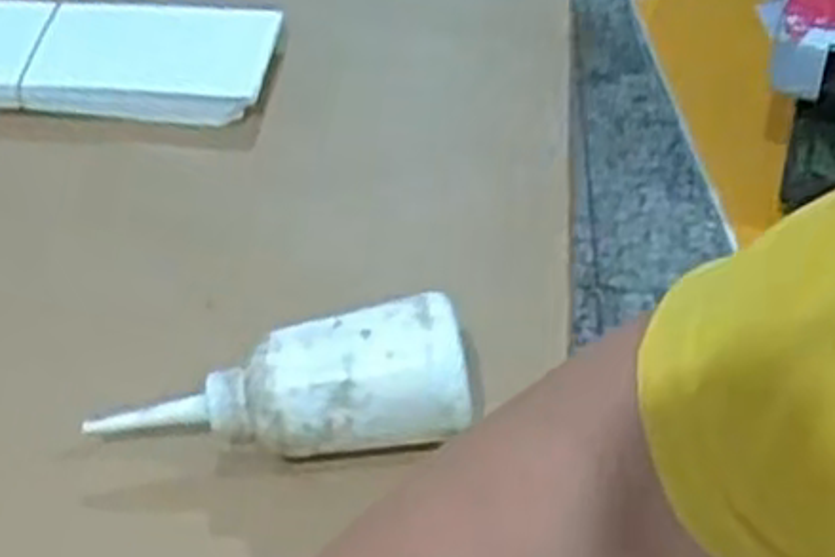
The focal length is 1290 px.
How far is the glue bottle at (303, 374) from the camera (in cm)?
55.5
